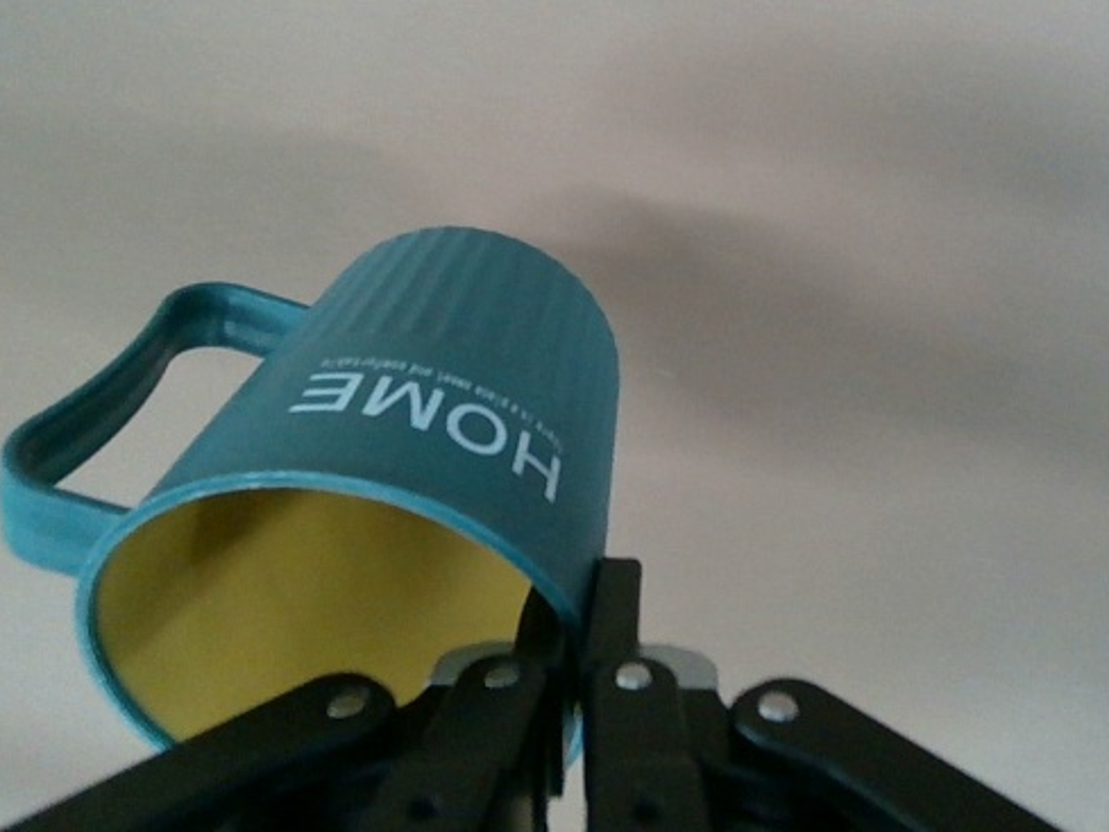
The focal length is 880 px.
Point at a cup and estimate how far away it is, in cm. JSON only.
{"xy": [402, 474], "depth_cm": 12.3}
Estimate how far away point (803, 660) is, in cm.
41.1
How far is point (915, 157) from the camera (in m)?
0.31
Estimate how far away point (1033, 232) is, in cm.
31.6
